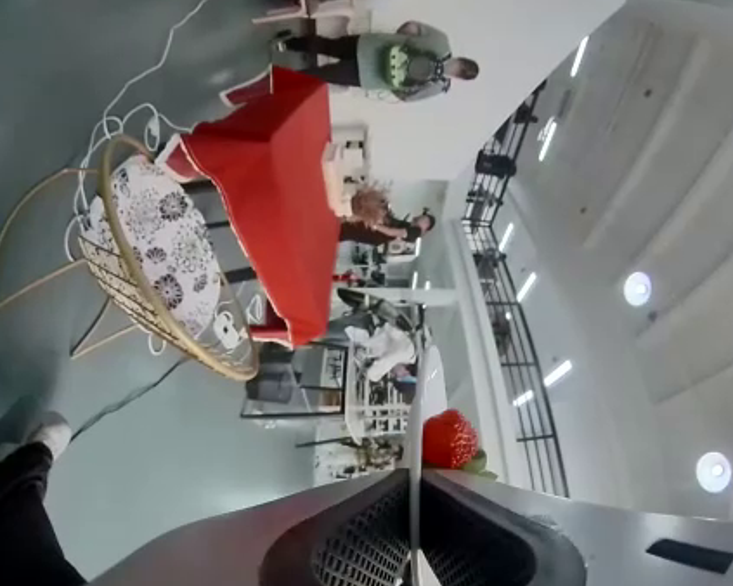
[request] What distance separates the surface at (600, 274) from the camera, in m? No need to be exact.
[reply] 4.15 m
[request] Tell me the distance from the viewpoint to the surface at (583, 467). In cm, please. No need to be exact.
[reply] 275 cm
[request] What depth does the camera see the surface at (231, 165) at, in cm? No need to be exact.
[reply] 51 cm
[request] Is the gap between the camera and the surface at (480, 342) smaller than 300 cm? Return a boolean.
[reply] False
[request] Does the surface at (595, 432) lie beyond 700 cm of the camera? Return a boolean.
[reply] False
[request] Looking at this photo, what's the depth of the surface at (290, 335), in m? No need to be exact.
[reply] 0.97 m
